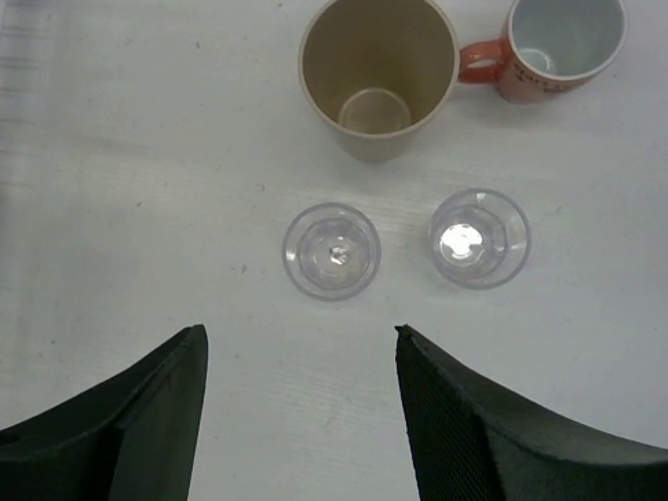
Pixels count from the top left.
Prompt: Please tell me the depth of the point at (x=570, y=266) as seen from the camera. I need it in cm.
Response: ~40.4 cm

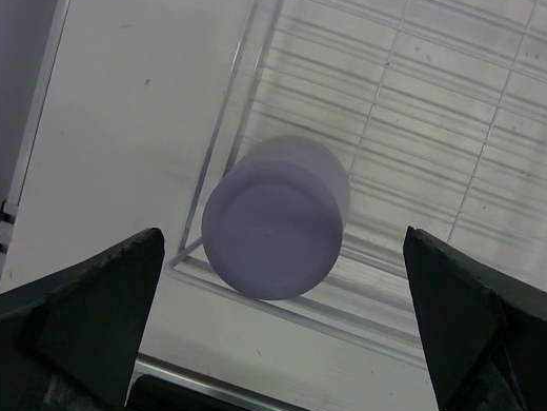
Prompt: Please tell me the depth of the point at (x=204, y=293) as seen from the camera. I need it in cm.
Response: ~36.8 cm

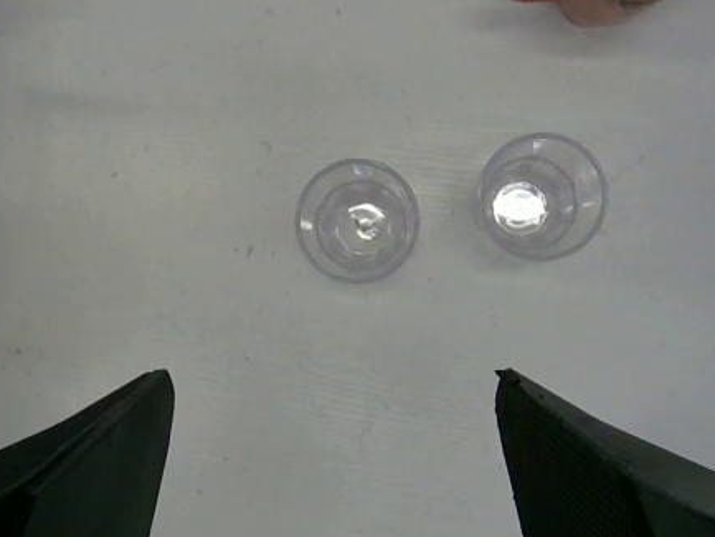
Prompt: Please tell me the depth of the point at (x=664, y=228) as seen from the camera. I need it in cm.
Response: ~38.6 cm

